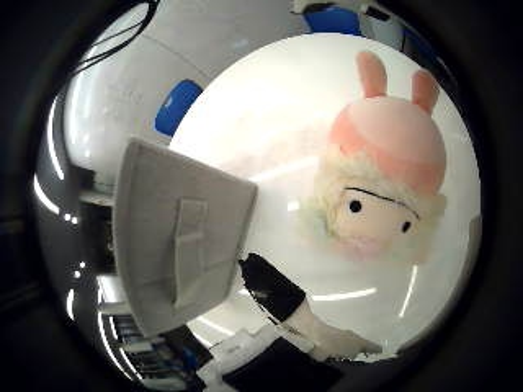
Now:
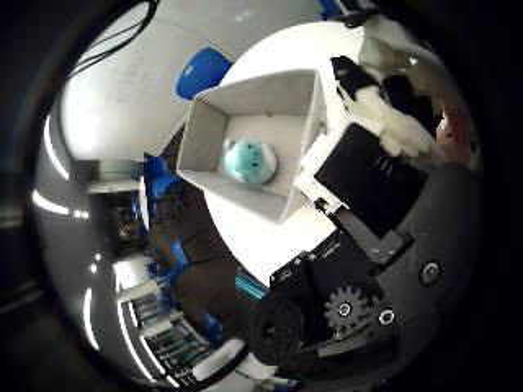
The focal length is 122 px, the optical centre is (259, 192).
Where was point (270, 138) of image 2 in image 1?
hidden
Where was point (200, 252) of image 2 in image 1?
hidden
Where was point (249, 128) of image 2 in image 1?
hidden
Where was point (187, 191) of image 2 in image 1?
hidden
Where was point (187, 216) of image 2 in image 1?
hidden
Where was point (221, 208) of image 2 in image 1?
hidden
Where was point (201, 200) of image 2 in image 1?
hidden
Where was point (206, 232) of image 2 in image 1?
hidden
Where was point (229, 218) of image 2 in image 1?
hidden
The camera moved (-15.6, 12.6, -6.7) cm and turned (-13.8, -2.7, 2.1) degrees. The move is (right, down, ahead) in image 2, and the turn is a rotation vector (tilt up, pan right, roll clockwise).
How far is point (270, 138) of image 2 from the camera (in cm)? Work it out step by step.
Same point in image 1: hidden, so can't triangulate
Estimated depth: about 31.2 cm
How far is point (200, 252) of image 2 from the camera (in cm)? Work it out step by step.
Same point in image 1: hidden, so can't triangulate
Estimated depth: about 202.5 cm
